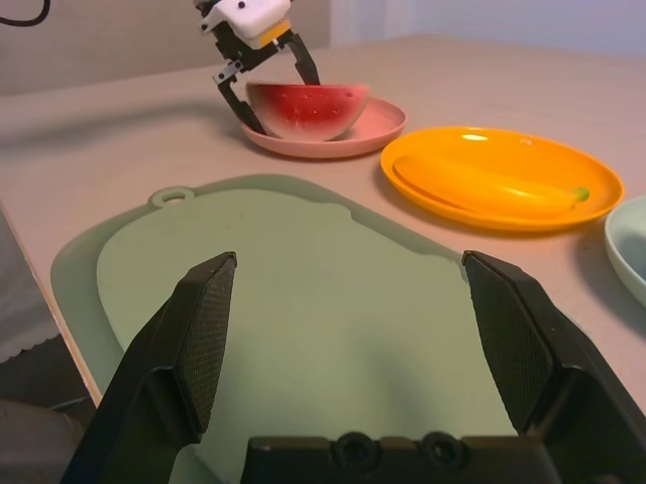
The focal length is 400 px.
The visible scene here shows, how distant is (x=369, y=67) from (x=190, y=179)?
49.4 cm

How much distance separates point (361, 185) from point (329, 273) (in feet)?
0.42

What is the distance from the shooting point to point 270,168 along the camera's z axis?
38.1 cm

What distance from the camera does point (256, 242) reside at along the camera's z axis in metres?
0.28

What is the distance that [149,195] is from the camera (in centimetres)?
33.8

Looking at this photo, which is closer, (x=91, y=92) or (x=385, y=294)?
(x=385, y=294)

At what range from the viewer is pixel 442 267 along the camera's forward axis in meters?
0.26

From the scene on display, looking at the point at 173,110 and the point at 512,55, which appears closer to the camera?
the point at 173,110

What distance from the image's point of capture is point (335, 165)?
1.274 ft

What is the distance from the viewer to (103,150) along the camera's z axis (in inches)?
16.26

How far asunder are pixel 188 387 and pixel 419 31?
112.7 cm

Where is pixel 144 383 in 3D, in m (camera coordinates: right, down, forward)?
(-0.033, 0.027, 0.074)

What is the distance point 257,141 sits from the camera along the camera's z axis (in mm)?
405

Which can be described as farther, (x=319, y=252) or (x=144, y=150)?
(x=144, y=150)

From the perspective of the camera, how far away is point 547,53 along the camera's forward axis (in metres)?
0.83

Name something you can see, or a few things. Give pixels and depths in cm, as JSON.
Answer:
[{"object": "watermelon wedge", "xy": [305, 110], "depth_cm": 39.1}]

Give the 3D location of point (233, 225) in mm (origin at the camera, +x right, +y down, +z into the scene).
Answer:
(-62, -12, 295)

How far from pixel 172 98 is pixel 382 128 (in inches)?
12.70
